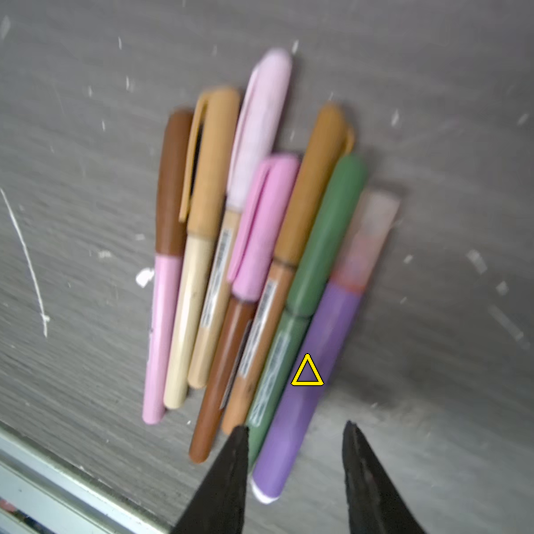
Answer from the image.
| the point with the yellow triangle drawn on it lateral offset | 0.005 m right |
